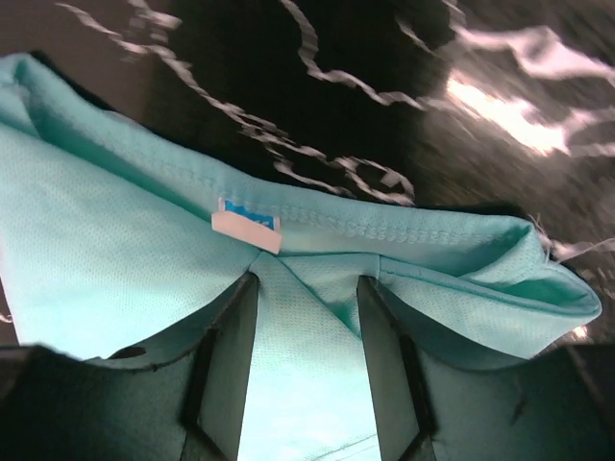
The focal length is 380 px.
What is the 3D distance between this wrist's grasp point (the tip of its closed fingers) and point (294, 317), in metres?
0.014

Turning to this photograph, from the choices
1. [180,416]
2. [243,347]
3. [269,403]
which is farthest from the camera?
[269,403]

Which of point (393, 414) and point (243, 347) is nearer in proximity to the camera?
point (393, 414)

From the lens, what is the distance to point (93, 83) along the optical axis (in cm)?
12.0

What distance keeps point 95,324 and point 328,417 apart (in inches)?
4.46

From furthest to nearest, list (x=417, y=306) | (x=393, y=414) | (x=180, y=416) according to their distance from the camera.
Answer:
(x=417, y=306), (x=393, y=414), (x=180, y=416)

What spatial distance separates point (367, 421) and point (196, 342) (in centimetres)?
13.0

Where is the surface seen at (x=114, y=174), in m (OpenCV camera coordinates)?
(-0.071, -0.022, 0.135)

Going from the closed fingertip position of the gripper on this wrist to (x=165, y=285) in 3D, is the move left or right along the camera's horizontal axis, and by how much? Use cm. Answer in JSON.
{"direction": "left", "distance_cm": 5.4}

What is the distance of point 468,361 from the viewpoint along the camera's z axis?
67 millimetres

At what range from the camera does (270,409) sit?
17.9 cm

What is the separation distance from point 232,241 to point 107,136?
5.6 centimetres

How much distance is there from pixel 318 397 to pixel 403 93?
0.436ft

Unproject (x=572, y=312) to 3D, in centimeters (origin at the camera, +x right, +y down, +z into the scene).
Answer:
(9.5, 2.9, 13.6)

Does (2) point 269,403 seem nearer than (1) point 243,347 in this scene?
No

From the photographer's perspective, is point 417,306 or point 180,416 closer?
point 180,416

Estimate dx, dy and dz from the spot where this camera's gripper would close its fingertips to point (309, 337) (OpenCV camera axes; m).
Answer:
(0.001, 0.023, 0.004)

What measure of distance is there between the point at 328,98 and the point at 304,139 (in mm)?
15

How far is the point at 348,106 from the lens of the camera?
0.114 m

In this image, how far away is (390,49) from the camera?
104 millimetres

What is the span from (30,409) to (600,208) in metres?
0.151

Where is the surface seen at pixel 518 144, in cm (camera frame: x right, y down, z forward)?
(6.3, -2.8, 11.4)

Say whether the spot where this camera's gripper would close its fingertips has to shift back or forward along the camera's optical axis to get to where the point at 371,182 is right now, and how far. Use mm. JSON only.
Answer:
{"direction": "back", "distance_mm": 22}

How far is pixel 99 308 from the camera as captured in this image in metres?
0.153

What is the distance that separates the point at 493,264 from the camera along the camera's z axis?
133 mm

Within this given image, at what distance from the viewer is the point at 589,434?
32mm

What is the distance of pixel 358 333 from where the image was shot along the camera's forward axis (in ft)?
0.510
